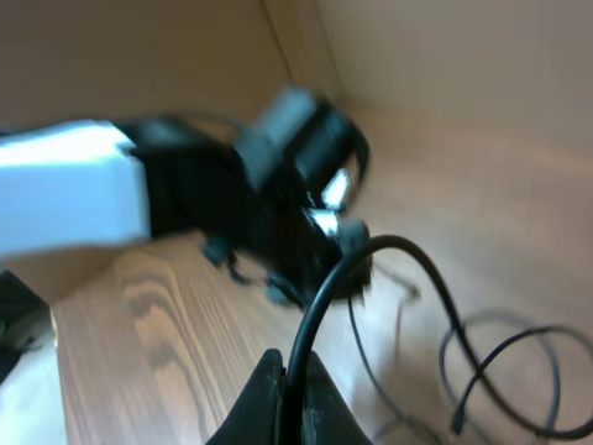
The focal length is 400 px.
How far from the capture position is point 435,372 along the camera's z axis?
1.395ft

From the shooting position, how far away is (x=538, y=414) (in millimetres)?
366

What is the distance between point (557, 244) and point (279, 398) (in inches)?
20.01

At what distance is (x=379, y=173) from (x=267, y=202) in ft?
1.50

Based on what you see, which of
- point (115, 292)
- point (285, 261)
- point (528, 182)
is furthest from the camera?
point (115, 292)

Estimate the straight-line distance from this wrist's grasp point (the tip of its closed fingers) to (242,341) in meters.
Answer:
0.48

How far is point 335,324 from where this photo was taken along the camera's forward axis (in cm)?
51.4

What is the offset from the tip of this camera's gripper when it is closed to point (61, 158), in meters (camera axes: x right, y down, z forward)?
(-0.111, -0.065, 0.093)

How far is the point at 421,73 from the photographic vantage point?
2.309 feet

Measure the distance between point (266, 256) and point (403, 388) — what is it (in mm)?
248

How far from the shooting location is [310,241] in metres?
0.31

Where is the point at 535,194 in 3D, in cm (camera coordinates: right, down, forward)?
(31.9, -3.7, 53.4)

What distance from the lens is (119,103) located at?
2.344 ft

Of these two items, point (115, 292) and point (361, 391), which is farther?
point (115, 292)

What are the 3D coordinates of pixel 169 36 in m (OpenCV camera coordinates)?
(-0.228, -0.335, 0.715)

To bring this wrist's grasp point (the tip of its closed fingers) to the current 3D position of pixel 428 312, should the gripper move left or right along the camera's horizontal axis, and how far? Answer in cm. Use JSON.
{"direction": "right", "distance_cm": 15.7}

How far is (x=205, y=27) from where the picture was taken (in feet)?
2.43

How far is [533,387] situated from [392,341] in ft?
0.47

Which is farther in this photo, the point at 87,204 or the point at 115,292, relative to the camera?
the point at 115,292

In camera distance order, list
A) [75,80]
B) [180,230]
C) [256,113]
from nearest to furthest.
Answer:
[180,230] < [75,80] < [256,113]

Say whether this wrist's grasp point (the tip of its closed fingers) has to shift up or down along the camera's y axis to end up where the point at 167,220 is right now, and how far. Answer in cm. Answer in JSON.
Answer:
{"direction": "up", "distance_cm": 3.6}

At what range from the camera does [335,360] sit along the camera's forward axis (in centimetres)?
47.8

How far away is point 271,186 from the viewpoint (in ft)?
0.88

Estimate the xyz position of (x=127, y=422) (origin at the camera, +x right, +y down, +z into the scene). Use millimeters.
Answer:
(-224, 265, 527)

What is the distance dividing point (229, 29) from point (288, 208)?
0.61 metres

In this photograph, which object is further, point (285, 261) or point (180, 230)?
point (285, 261)

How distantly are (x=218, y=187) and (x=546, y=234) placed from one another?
0.43 metres
